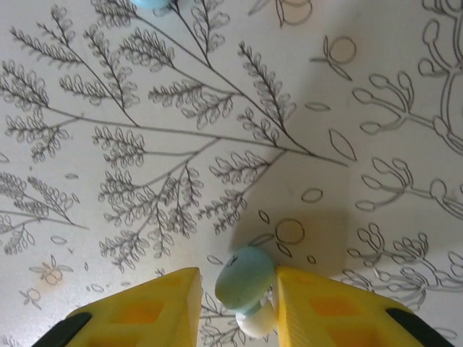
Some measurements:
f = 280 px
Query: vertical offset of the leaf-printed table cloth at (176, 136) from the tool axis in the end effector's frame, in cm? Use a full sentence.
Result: The TCP, moving up or down in the tool frame to center on the leaf-printed table cloth at (176, 136), needs to go 4.4 centimeters up.
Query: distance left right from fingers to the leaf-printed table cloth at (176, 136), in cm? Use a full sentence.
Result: The arm's lateral step to align the jaws with the leaf-printed table cloth at (176, 136) is 1.9 centimeters to the left.
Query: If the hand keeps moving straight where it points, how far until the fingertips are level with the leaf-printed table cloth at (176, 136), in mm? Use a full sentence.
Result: The forward distance from the fingertips along the tool axis to the leaf-printed table cloth at (176, 136) is 17 millimeters.
